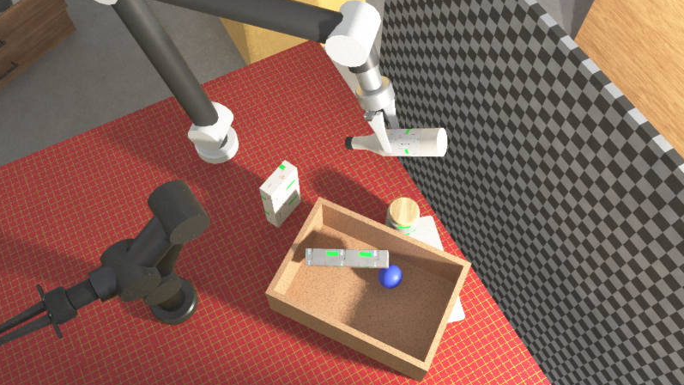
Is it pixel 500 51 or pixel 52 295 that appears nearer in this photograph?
pixel 52 295

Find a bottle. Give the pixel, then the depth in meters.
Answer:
[403, 143], 1.294 meters

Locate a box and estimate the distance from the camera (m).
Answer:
[281,193], 1.393 m

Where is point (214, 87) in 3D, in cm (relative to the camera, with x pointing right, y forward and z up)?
(-36.2, 170.7, 30.0)

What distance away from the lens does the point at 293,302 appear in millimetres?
1295

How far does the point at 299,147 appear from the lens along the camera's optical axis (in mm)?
1616

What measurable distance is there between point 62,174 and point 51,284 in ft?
0.988

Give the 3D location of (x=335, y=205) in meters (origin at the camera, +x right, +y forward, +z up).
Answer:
(-0.014, 1.402, -0.031)

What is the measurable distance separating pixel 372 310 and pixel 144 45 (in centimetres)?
77.4

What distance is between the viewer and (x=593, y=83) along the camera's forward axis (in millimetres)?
1152

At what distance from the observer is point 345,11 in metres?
1.144

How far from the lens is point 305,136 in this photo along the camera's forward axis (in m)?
1.632

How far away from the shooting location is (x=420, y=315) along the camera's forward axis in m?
1.402

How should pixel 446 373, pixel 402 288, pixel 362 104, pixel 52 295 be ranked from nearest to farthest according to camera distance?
pixel 52 295 < pixel 362 104 < pixel 446 373 < pixel 402 288

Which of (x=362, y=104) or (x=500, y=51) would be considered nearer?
(x=362, y=104)

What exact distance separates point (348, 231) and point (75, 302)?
0.637m

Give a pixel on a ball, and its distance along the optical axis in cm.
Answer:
[390,277], 138.8 cm

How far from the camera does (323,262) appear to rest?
1.324m

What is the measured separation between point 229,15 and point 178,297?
625 mm

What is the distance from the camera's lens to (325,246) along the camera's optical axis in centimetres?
148.1
